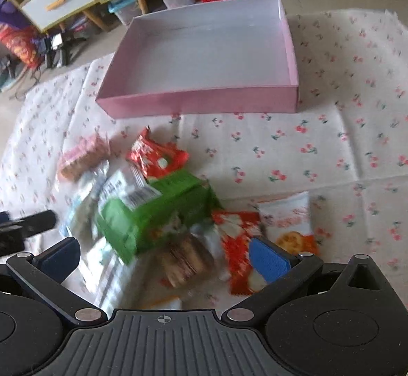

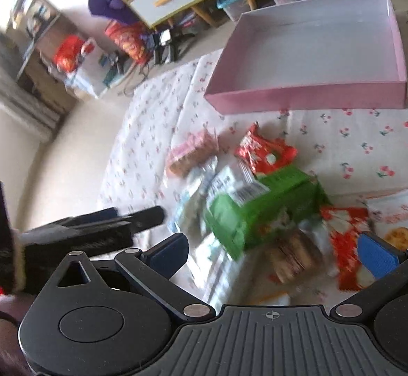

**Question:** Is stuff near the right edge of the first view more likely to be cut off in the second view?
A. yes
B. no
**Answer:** A.

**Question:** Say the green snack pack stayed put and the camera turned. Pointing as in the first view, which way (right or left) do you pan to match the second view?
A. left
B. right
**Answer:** A.

